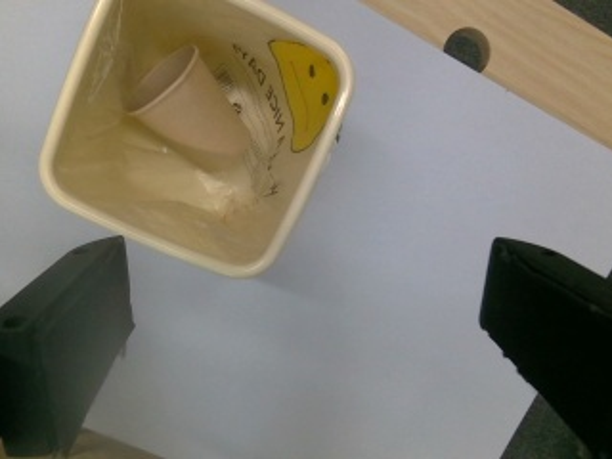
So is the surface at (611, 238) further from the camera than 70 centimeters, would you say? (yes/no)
No
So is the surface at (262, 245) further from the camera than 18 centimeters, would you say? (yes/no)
Yes
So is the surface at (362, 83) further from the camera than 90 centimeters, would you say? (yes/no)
No
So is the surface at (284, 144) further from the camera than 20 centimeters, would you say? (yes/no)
Yes
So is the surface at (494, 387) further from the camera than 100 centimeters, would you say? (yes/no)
No
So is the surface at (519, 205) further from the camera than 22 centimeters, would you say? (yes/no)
Yes
